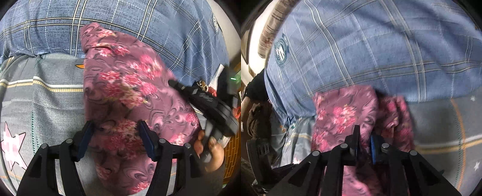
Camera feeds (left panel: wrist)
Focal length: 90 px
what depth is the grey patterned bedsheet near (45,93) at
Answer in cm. It's about 11.4 cm away.
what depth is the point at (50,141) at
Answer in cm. It's about 9.0 cm away.
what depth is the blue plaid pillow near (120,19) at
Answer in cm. It's about 14.2 cm away.
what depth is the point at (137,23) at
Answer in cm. It's about 15.1 cm away.
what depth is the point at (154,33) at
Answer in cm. It's about 16.9 cm away.
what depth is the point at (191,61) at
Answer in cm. It's about 22.4 cm away.
